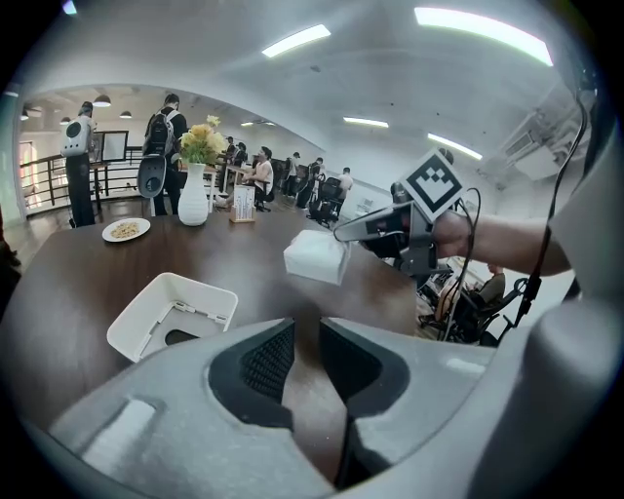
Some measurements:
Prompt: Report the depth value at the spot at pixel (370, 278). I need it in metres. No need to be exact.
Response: About 0.49 metres

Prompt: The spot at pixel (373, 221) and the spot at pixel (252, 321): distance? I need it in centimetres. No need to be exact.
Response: About 25 centimetres

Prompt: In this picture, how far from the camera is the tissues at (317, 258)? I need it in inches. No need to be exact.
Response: About 9 inches

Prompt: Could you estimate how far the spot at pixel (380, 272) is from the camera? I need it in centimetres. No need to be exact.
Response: About 56 centimetres

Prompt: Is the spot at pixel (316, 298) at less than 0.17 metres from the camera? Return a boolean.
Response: False

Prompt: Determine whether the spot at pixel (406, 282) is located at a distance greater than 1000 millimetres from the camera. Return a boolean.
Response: False

